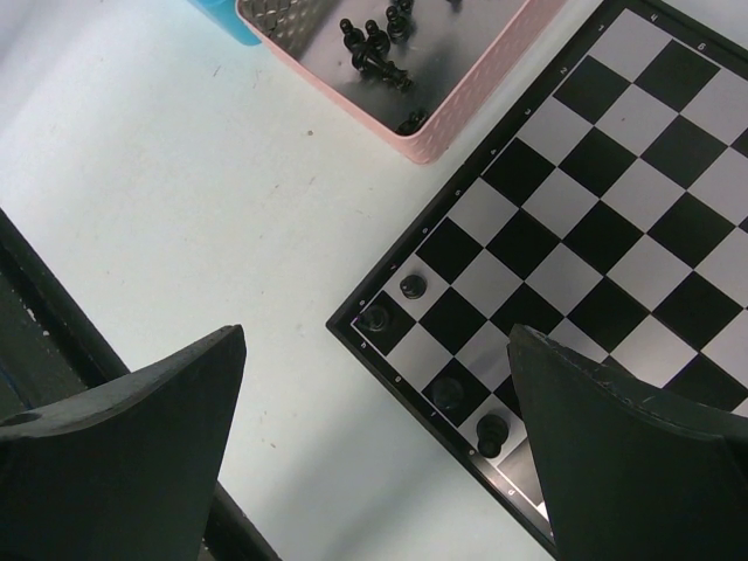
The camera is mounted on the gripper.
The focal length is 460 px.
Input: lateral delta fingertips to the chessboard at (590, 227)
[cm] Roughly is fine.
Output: right 13
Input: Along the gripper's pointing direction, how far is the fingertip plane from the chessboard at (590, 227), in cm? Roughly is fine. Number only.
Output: 11
